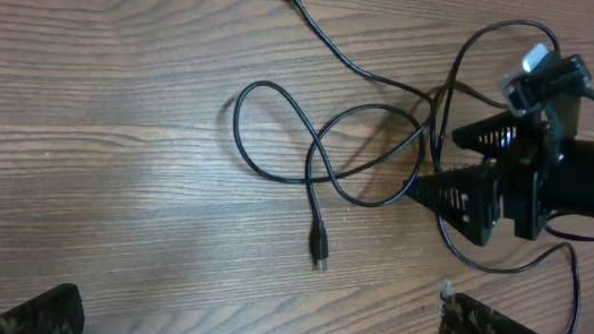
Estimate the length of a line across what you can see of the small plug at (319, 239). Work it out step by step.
True span ≈ 5.0 cm
Opposite edges: (319, 220), (319, 271)
Span in the image = 271 − 220 = 51 px
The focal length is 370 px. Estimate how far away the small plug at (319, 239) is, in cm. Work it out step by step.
Depth = focal length × true span / span in the image = 370 × 5.0 / 51 = 36.3 cm
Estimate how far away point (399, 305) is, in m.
0.384
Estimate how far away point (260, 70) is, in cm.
34.8
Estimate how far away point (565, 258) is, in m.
0.458
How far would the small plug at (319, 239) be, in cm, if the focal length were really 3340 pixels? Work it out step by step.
Depth = focal length × true span / span in the image = 3340 × 5.0 / 51 = 327.5 cm
